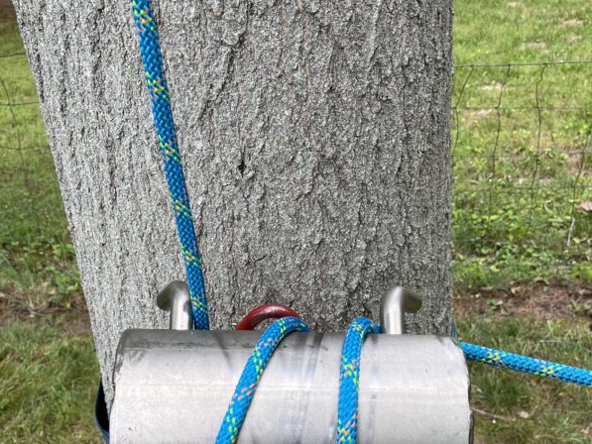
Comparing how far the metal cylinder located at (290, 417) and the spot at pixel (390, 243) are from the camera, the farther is the spot at pixel (390, 243).
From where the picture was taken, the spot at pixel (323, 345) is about 0.729 m away.
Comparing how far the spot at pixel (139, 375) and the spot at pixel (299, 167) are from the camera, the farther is the spot at pixel (299, 167).
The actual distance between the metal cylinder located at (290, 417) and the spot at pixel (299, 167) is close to 0.220 m.
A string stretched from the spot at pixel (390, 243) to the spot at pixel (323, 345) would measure 0.180 m.
